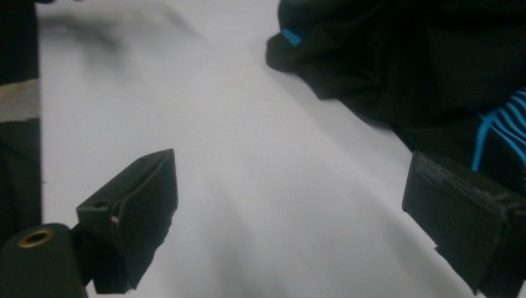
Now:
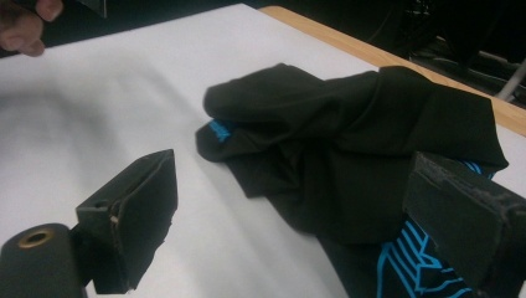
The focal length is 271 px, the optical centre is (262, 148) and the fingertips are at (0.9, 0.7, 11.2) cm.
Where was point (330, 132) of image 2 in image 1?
[425, 2]
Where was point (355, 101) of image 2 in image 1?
out of view
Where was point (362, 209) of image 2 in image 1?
[461, 76]
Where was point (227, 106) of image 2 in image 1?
[306, 2]
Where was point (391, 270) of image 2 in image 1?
[498, 138]
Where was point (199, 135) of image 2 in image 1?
[269, 46]
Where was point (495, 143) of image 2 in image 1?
out of view
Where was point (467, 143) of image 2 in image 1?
out of view
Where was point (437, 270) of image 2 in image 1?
out of view
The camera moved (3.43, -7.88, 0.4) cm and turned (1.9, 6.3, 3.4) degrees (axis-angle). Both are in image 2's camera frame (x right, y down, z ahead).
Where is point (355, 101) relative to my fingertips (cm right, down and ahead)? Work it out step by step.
Same point in image 1: out of view, so can't triangulate
Estimated depth ~ 15.4 cm
Right of the camera = (x - centre x) * depth / focal length = (355 - 262) * 15.4 / 271 = 5.3 cm
Down from the camera = (y - centre y) * depth / focal length = (101 - 148) * 15.4 / 271 = -2.7 cm
From the fingertips = (right, down, depth) - fingertips = (5.3, -2.7, 15.4) - (0.9, 0.7, 11.2) = (4.4, -3.4, 4.2) cm
Between the fingers? no
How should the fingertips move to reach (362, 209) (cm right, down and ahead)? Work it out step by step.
Same point in image 1: (461, 76)
Lens distortion: small
Corrected for the turn = (461, 76) rotated by (-1.9, -6.3, -3.4) degrees = (413, 80)
Disparity in y = 80 - 209 = -129 px
Pixels from centre = 80 - 148 = -68 px
Depth = (focal length * move down - pixels from centre * move ahead) / disparity = (271 * (-7.88) - (-68) * 0.4) / (-129) = (-2135.48 - (-27.2)) / (-129) = -2108.28 / (-129) = 16.3 cm
Right of the camera = (x - centre x) * depth / focal length = (362 - 262) * 16.3 / 271 = 6.0 cm
Down from the camera = (y - centre y) * depth / focal length = (209 - 148) * 16.3 / 271 = 3.7 cm
From the fingertips = (right, down, depth) - fingertips = (6.0, 3.7, 16.3) - (0.9, 0.7, 11.2) = (5.1, 3.0, 5.1) cm
Between the fingers? no
